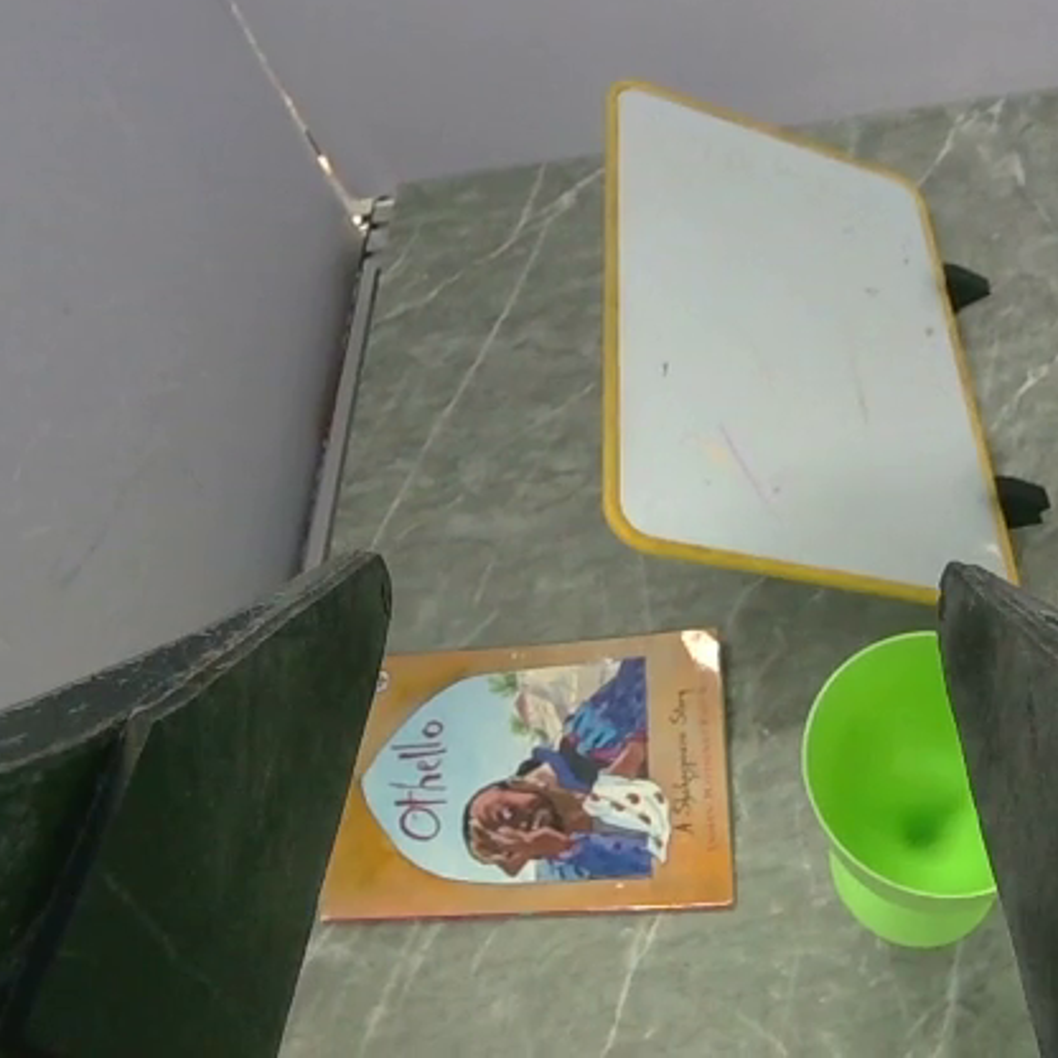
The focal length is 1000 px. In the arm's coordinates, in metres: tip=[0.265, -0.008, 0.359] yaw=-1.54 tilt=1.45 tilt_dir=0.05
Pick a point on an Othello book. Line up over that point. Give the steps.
Othello book: at (532, 774)
Where the gripper would land: (794, 925)
Gap right in the image ≈ -0.123 m
Gap up in the image ≈ 0.068 m
Image right, in the arm's axes = (cos(yaw), sin(yaw)) = (cos(-1.54), sin(-1.54)) = (0.031, -1.000)
Image up, in the arm's axes = (-sin(yaw), cos(yaw)) = (1.000, 0.031)
Move = gap right · image right + gap up · image up = -0.123 · (0.031, -1.000) + 0.068 · (1.000, 0.031) = (0.064, 0.125) m
Goal = tip + move = (0.265, -0.008) + (0.064, 0.125) = (0.329, 0.117) m
Distance to move = √(0.064² + 0.125²) = 0.140 m
Already lined up (within 0.02 m)? 0.140 ≥ 0.02, so no
